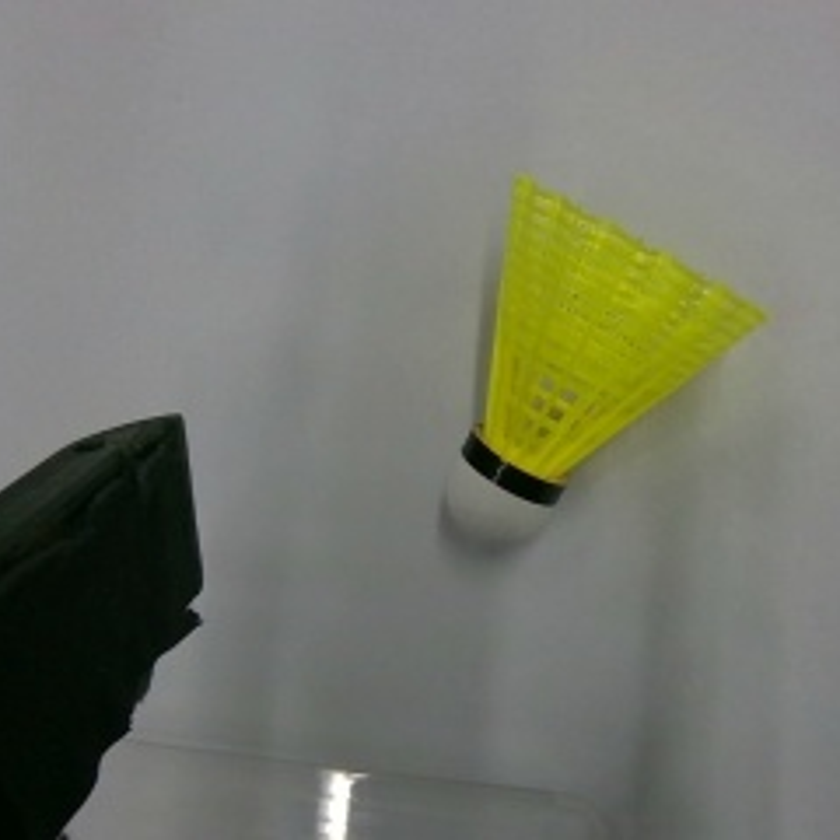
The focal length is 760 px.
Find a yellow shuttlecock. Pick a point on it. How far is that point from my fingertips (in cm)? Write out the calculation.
Where the fingertips would meet: pixel (562, 471), depth ≈ 11.4 cm
Yellow shuttlecock: pixel (614, 320), depth ≈ 16.6 cm
Forward = object depth - fingertip depth = 16.6 - 11.4 = 5.2 cm
Right of the fingertips ≈ 1.6 cm
Down from the fingertips ≈ -2.9 cm
Distance = sqrt(forward^2 + right^2 + down^2) = sqrt(5.2^2 + 1.6^2 + (-2.9)^2) = 6.2 cm
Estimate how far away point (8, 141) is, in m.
0.248
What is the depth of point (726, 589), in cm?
18.4
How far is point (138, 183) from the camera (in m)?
0.236
